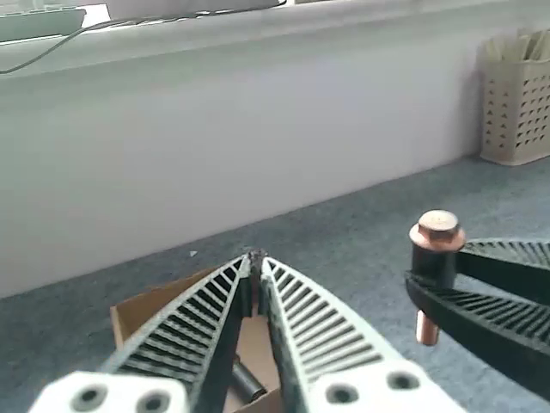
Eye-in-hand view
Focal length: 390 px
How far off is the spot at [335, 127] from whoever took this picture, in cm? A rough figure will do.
53 centimetres or so.

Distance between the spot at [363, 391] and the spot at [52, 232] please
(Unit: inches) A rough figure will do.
Straight line: 18 inches.

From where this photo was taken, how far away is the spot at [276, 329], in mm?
Somewhere near 102 millimetres.

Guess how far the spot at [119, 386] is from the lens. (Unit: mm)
Estimated at 73 millimetres.

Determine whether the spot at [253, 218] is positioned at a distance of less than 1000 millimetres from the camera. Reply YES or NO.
YES

